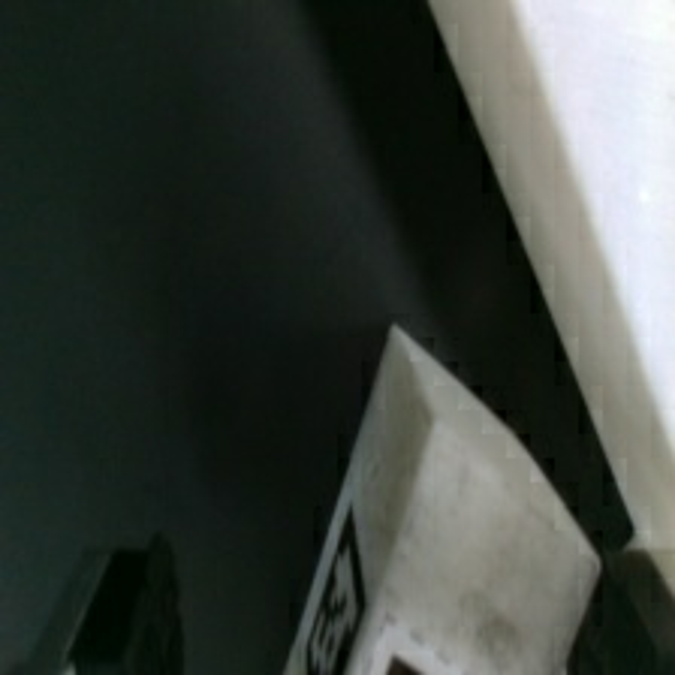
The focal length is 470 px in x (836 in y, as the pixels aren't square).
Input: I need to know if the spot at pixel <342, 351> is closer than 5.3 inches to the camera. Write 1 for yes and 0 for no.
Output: 1
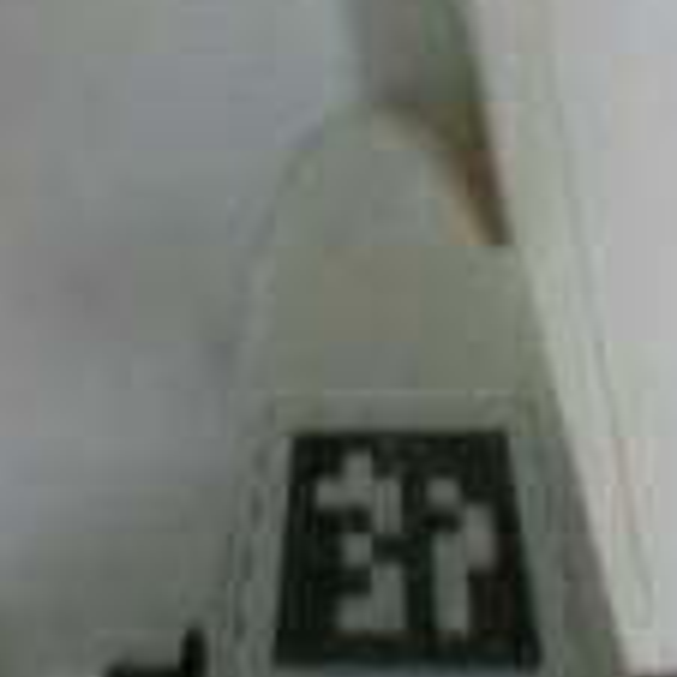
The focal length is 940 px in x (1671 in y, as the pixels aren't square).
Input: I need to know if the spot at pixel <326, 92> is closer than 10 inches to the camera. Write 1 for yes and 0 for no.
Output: 1
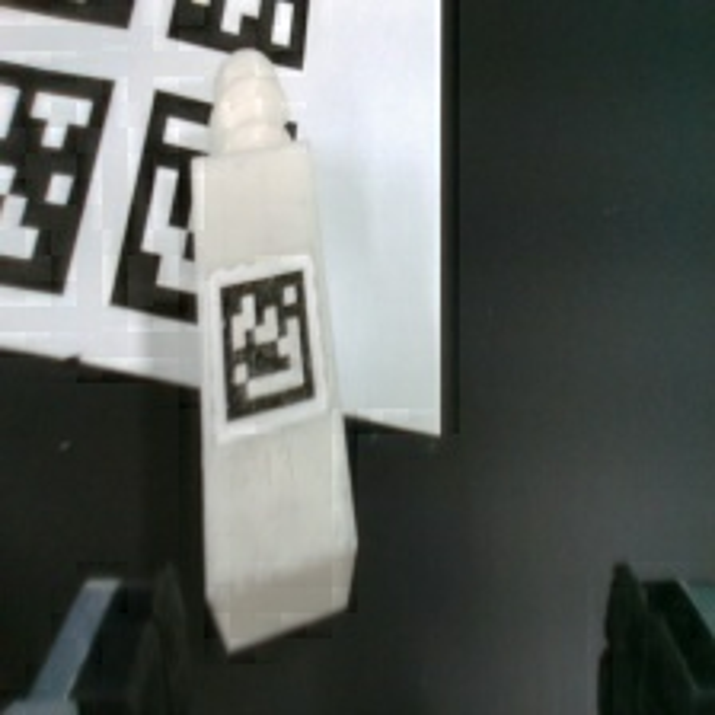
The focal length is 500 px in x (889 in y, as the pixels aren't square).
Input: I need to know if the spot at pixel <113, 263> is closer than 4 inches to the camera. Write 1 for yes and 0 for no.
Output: 0
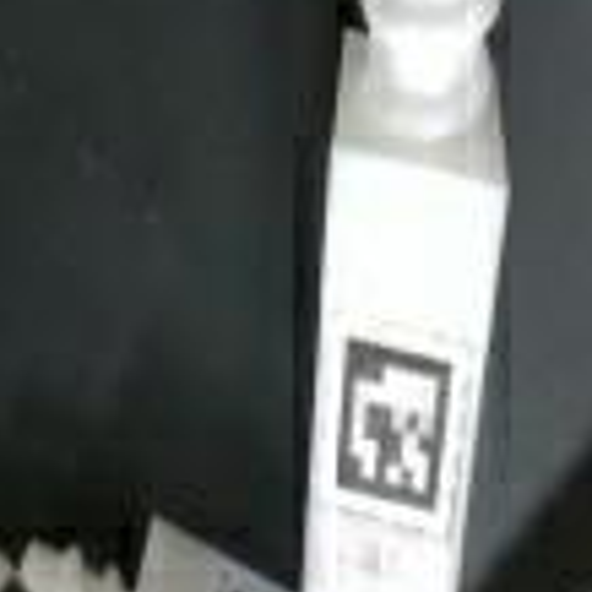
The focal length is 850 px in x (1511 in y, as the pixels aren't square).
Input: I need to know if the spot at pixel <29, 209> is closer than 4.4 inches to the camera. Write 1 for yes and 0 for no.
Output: 0
